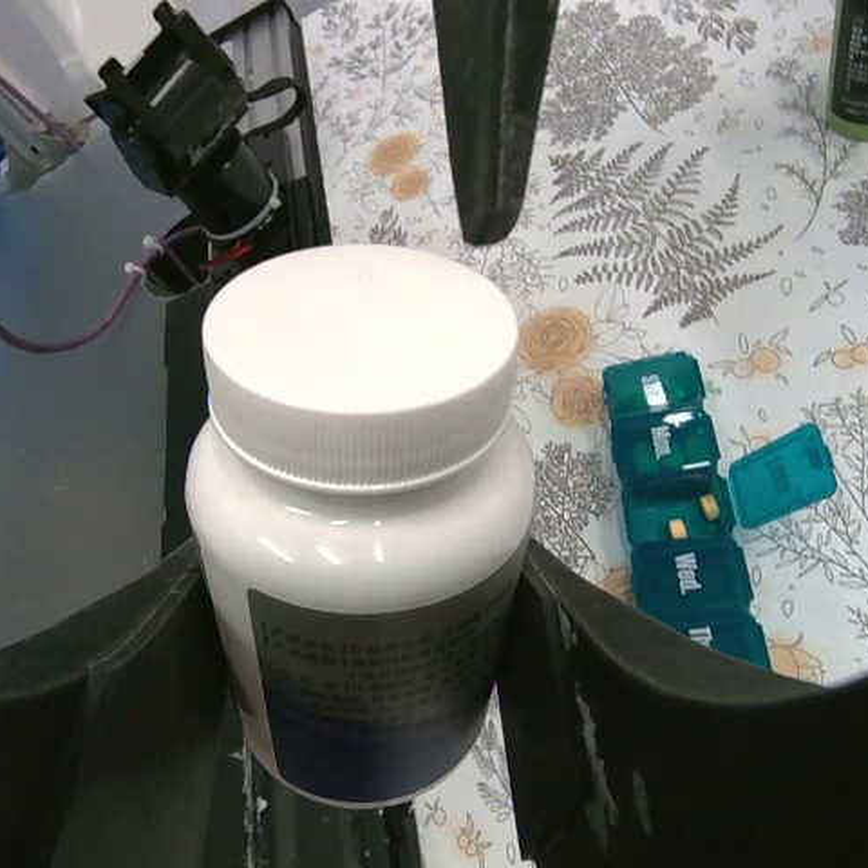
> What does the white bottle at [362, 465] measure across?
It measures about 4.5 centimetres.
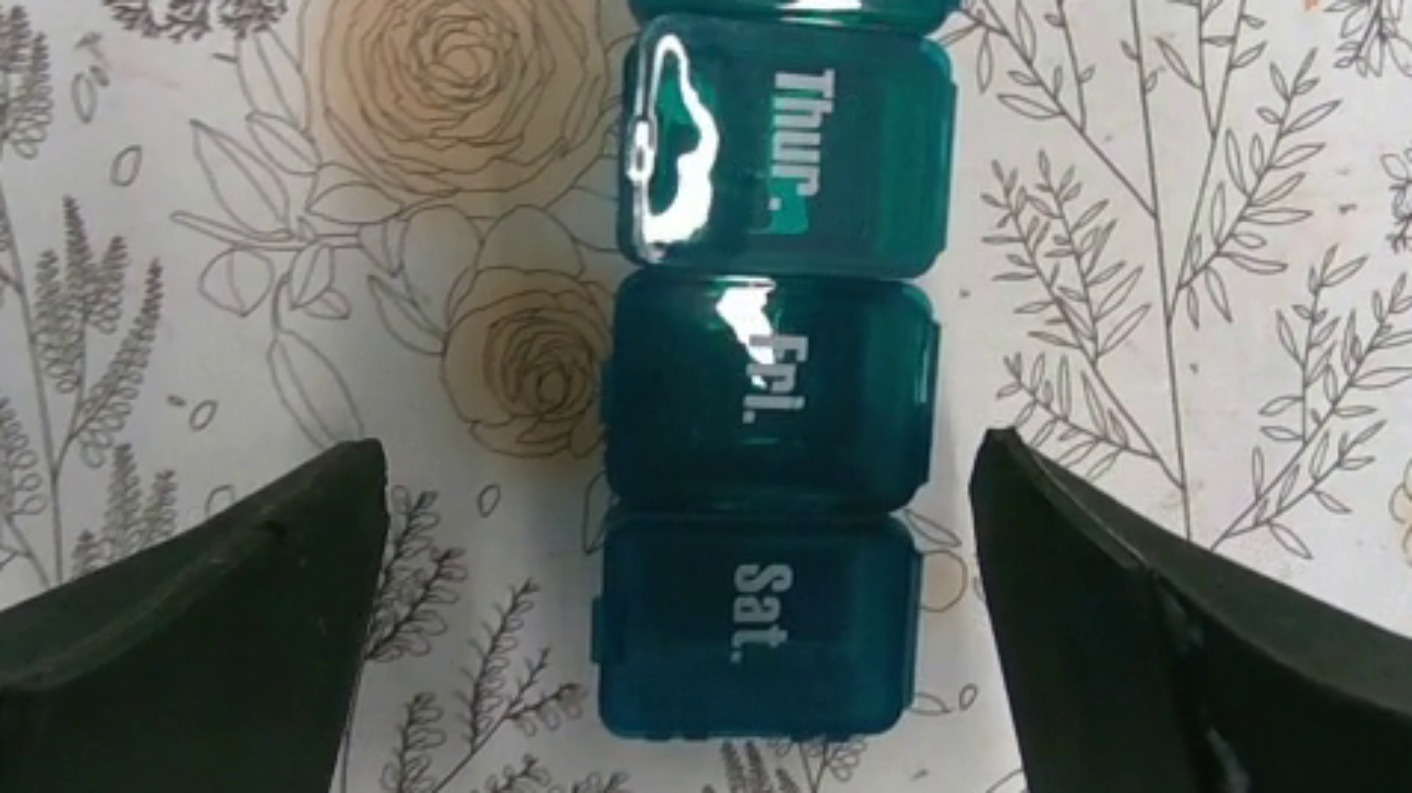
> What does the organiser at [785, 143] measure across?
It measures about 3.8 centimetres.
